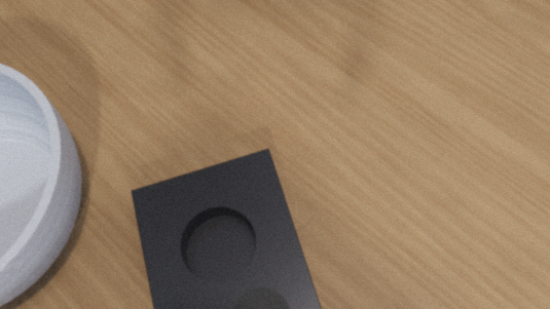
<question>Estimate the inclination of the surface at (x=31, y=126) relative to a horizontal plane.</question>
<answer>~60°</answer>
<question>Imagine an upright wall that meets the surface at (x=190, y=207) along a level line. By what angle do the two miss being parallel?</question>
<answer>~90°</answer>
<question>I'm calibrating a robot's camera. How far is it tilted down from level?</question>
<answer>~65°</answer>
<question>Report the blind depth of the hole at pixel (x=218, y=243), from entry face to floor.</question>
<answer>~1.5 centimetres</answer>
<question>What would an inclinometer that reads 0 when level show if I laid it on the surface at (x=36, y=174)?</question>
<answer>~0°</answer>
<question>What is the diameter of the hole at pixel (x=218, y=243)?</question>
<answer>~4.0 centimetres</answer>
